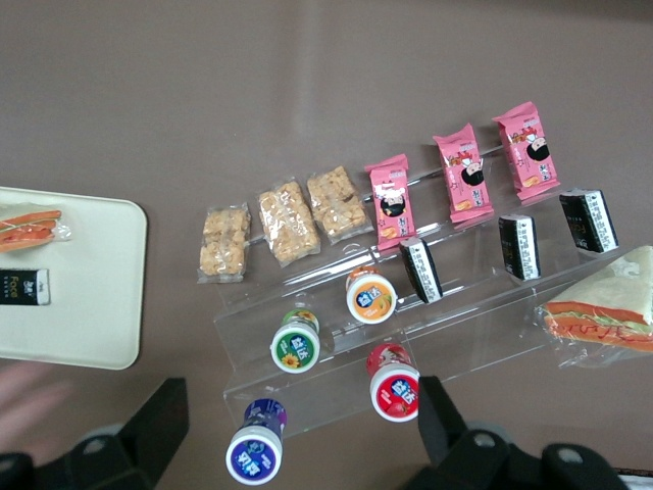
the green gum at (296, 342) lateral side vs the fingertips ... left
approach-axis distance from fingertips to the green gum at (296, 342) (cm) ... 27.9
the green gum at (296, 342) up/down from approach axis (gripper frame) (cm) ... down 9.2
